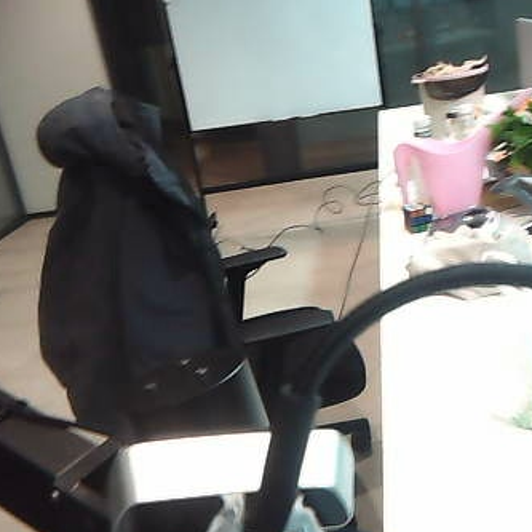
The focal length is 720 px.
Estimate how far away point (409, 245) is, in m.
1.627
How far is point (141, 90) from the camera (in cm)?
498.6
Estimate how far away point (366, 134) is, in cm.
472.0
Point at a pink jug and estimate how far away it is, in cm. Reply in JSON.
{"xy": [451, 163], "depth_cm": 158.8}
